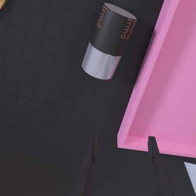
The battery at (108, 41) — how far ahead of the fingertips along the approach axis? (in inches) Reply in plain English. Along the tool axis, the battery at (108, 41) sits beyond the tool tip by 2.6 inches.
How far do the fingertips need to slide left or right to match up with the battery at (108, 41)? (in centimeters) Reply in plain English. The sideways correction needed to align the end effector with the battery at (108, 41) is 1.3 centimeters to the left.
